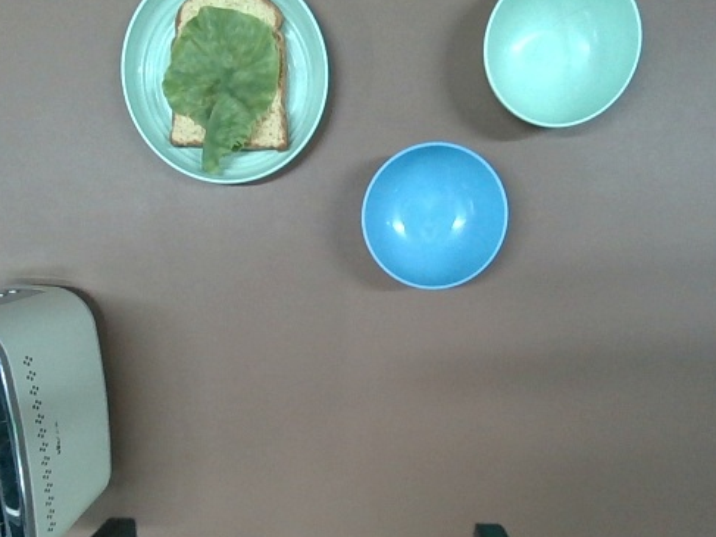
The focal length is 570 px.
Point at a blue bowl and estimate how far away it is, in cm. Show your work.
Location: (435, 199)
Endpoints: (434, 143), (434, 289)
Size in the image = 289 - 143 = 146 px
Real size: about 13.6 cm
Depth = focal length * real size / size in the image = 570 * 13.6 / 146 = 53.1 cm
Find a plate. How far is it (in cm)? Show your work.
Location: (146, 53)
Endpoints: (122, 81), (328, 81)
Size in the image = 328 - 122 = 206 px
Real size: about 19.9 cm
Depth = focal length * real size / size in the image = 570 * 19.9 / 206 = 55.1 cm
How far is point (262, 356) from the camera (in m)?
0.627
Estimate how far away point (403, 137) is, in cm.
57.1
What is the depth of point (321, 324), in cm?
61.6
